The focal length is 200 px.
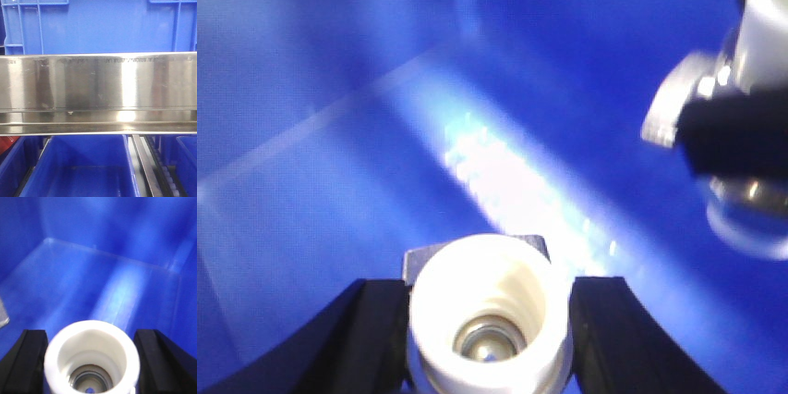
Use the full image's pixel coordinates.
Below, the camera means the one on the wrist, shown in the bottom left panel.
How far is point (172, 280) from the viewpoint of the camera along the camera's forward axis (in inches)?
14.28

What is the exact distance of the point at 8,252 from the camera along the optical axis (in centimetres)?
34.1

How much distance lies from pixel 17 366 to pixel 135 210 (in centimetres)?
31.2

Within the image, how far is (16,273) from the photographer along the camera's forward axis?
0.36 meters

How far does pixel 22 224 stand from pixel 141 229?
20.6 centimetres

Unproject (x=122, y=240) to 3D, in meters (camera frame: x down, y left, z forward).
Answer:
(-0.103, -0.045, 0.376)

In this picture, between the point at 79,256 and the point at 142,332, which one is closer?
the point at 142,332

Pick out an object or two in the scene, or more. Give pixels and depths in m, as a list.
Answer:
- blue box (123, 279): 0.365 m

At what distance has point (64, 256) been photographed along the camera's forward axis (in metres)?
0.40

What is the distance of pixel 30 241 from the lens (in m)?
0.38

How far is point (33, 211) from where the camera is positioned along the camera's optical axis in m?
0.36

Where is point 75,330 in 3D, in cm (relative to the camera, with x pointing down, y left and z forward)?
(1.9, 1.2, 10.6)

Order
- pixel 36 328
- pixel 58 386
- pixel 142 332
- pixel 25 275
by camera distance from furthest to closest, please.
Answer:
pixel 25 275
pixel 36 328
pixel 142 332
pixel 58 386

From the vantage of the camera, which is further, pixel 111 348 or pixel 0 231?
pixel 0 231

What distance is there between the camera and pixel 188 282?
309 mm

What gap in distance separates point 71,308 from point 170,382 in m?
0.26

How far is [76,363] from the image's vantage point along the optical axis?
111 mm

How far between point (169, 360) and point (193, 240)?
0.29 m
